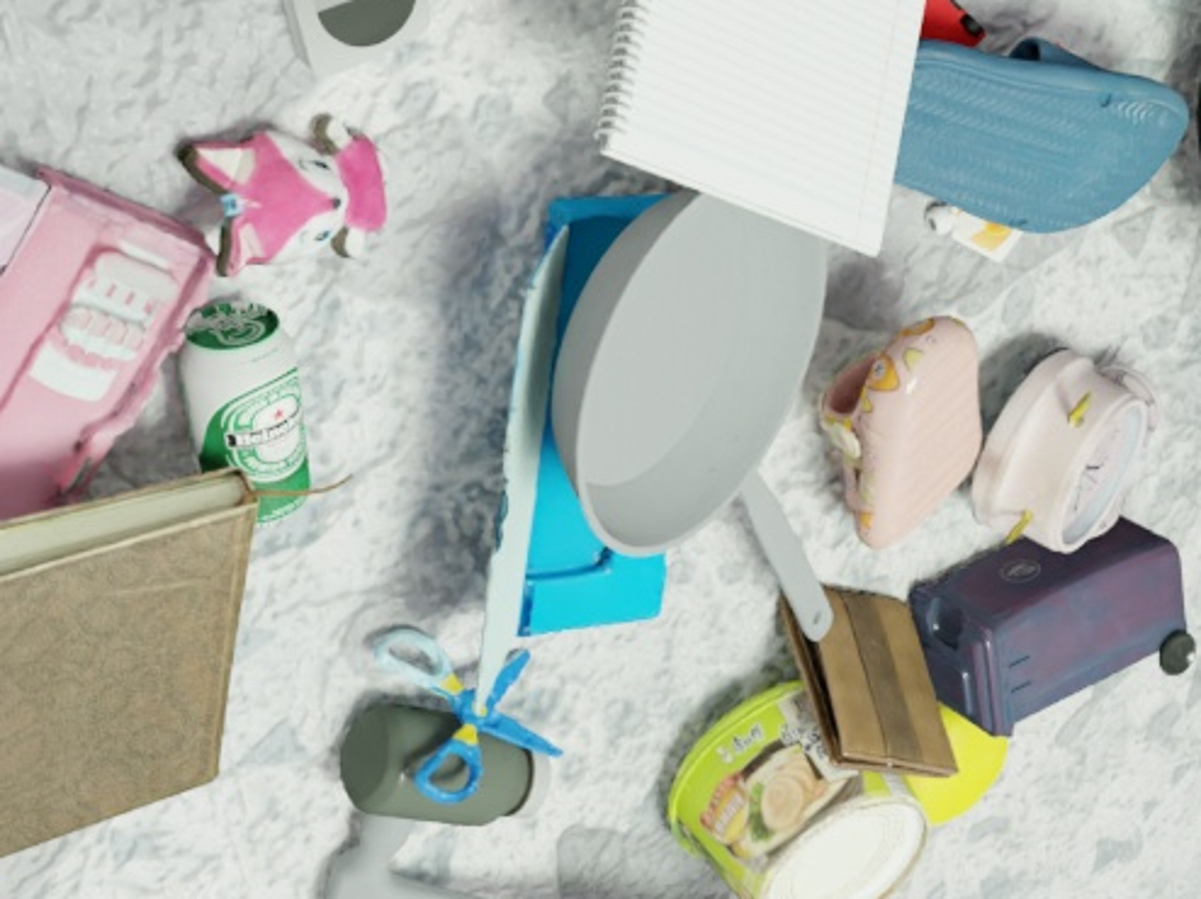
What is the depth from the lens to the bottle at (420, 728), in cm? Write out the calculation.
Edge pixels: (338, 750), (536, 777)
Actual span across the view ≈ 10.7 cm
Span in pixels = √((536 − 338)² + (777 − 750)²) = 200 px
Focal length ≈ 2230 px
Distance = focal length × actual span / span in pixels = 2230 × 10.7 / 200 = 119.3 cm
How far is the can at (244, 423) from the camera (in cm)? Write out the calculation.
Edge pixels: (221, 299), (271, 521)
Actual span across the view ≈ 10.5 cm
Span in pixels = √((271 − 221)² + (521 − 299)²) = 228 px
Distance = focal length × actual span / span in pixels = 2230 × 10.5 / 228 = 102.7 cm
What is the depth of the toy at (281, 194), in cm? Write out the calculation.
Edge pixels: (193, 180), (376, 145)
Actual span across the view ≈ 8.3 cm
Span in pixels = √((376 − 193)² + (180 − 145)²) = 186 px
Distance = focal length × actual span / span in pixels = 2230 × 8.3 / 186 = 99.5 cm
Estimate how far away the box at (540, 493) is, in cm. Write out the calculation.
Edge pixels: (615, 194), (569, 631)
Actual span across the view ≈ 22.3 cm
Span in pixels = √((615 − 569)² + (631 − 194)²) = 439 px
Distance = focal length × actual span / span in pixels = 2230 × 22.3 / 439 = 113.3 cm
